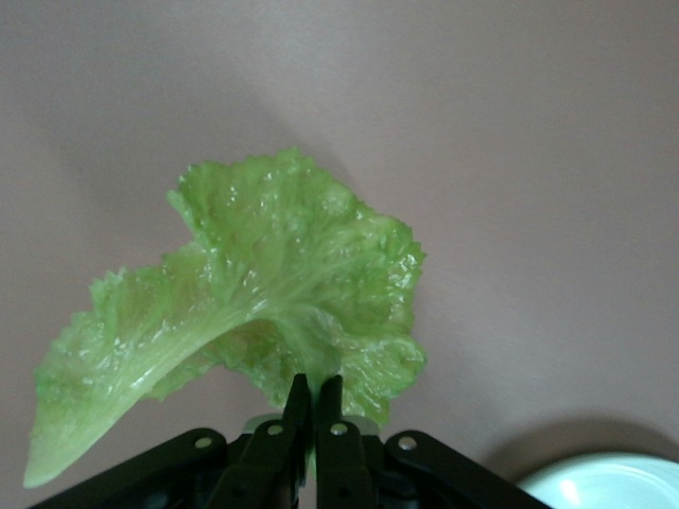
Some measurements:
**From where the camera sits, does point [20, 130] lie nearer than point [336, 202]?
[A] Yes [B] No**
[B] No

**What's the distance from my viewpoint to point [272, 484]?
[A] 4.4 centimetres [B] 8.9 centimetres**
[B] 8.9 centimetres

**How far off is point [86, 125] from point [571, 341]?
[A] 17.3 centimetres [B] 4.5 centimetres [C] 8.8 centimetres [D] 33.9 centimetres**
[D] 33.9 centimetres

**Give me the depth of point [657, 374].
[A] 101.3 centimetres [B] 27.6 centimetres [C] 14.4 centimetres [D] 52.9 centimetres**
[B] 27.6 centimetres

